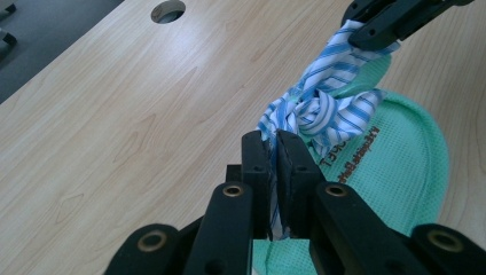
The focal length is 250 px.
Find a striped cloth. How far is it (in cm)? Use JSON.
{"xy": [328, 119], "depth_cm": 13.4}
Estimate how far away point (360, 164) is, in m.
0.20
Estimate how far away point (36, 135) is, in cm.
26.8
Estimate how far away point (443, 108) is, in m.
0.22
